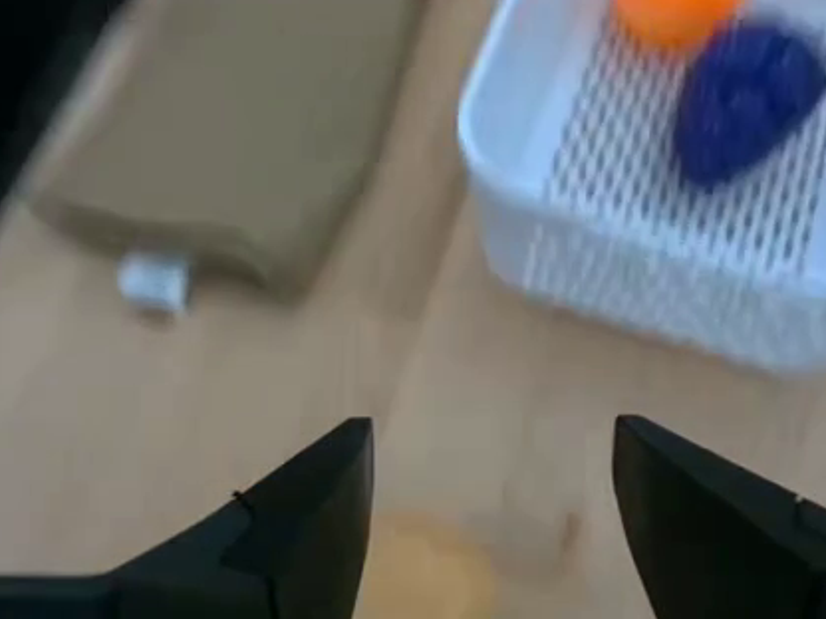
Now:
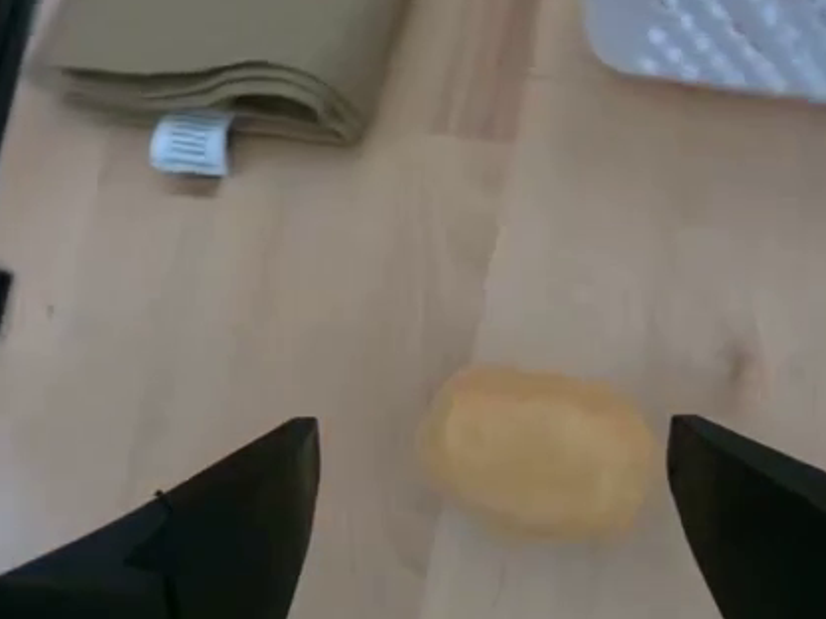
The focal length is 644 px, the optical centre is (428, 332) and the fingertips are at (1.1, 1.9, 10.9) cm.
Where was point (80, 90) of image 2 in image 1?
[71, 220]
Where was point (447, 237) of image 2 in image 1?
[356, 390]
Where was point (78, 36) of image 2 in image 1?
[83, 180]
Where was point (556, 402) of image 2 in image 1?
[423, 539]
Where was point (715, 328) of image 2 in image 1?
[555, 497]
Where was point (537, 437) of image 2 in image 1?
[401, 566]
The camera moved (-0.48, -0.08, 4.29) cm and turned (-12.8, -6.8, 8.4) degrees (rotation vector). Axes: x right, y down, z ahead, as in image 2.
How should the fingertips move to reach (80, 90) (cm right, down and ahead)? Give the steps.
In image 1: (71, 220)
Lens distortion: small
Without the rotation = (71, 220) rotated by (12.8, 6.8, -8.4) degrees = (126, 125)
Disparity in x = 126 - 80 = 46 px
Pixels from centre = 126 - 428 = -302 px
Depth = (focal length * move right - pixels from centre * move ahead) / disparity = (644 * (-0.48) - (-302) * 4.29) / 46 = (-309.12 - (-1295.58)) / 46 = 986.46 / 46 = 21.4 cm
Right of the camera ~ -11.7 cm
Down from the camera ~ -8.2 cm
Offset = (right, down, depth) - fingertips = (-11.7, -8.2, 21.4) - (1.1, 1.9, 10.9) = (-12.8, -10.1, 10.5) cm
Between the fingers? no
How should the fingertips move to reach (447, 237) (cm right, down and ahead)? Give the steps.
In image 1: (356, 390)
Lens distortion: small
Without the rotation = (356, 390) rotated by (12.8, 6.8, -8.4) degrees = (431, 250)
Disparity in x = 431 - 447 = -16 px
Pixels from centre = 431 - 428 = 3 px
Depth = (focal length * move right - pixels from centre * move ahead) / disparity = (644 * (-0.48) - 3 * 4.29) / (-16) = (-309.12 - 12.87) / (-16) = -321.99 / (-16) = 20.1 cm
Right of the camera = (x - centre x) * depth / focal length = (447 - 428) * 20.1 / 644 = 0.6 cm
Down from the camera = (y - centre y) * depth / focal length = (237 - 332) * 20.1 / 644 = -3.0 cm
Offset = (right, down, depth) - fingertips = (0.6, -3.0, 20.1) - (1.1, 1.9, 10.9) = (-0.5, -4.9, 9.2) cm
Between the fingers? no
